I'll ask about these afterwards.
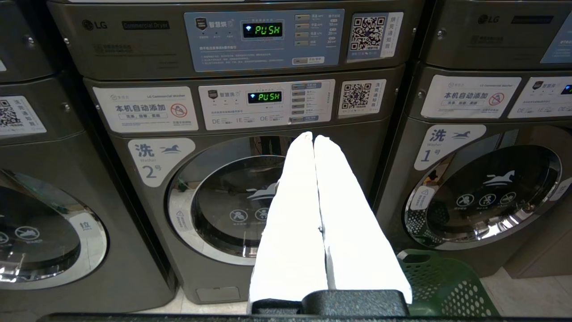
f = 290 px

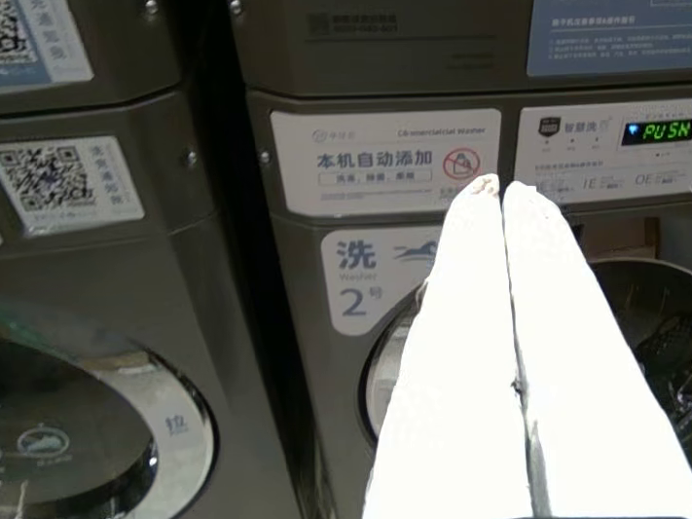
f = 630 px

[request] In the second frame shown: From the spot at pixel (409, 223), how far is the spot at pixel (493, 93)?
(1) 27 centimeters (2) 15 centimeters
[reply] 2
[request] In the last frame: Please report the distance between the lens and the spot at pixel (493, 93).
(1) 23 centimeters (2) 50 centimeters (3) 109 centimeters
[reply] 2
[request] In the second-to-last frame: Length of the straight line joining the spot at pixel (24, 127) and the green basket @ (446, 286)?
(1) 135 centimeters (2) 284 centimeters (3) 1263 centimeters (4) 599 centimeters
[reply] 1
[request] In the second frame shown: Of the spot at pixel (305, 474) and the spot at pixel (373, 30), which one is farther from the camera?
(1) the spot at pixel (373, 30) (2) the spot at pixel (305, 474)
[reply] 2
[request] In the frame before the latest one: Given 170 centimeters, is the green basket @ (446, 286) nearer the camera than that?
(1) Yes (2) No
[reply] 1
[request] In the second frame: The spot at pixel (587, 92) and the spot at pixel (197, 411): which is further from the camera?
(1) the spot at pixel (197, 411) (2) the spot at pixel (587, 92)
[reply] 1
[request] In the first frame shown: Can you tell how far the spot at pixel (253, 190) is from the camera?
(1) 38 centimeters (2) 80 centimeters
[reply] 2
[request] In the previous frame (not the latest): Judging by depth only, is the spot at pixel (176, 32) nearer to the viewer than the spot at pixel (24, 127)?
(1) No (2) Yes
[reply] 2
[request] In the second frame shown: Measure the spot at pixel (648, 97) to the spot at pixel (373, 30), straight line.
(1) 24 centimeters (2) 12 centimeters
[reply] 1
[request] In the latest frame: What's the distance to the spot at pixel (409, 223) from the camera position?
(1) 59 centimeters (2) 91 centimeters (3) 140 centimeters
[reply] 1
